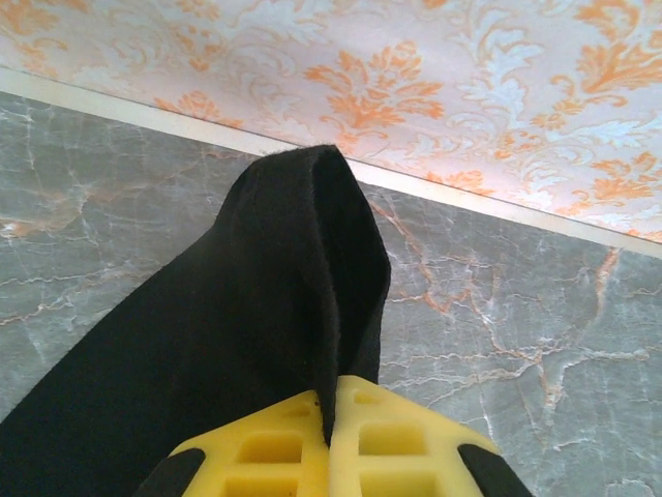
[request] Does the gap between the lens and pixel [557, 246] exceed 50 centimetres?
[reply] No
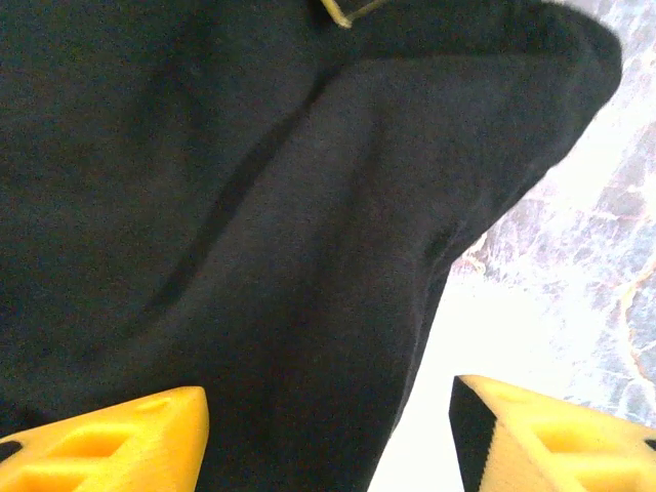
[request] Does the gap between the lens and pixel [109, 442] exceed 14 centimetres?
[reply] No
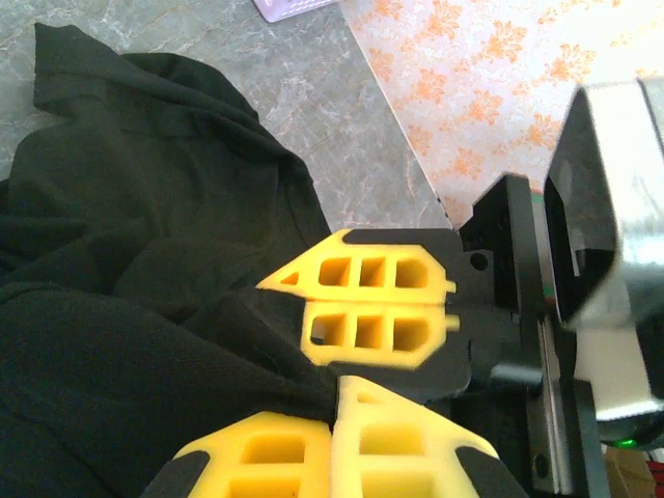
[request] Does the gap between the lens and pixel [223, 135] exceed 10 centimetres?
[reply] Yes
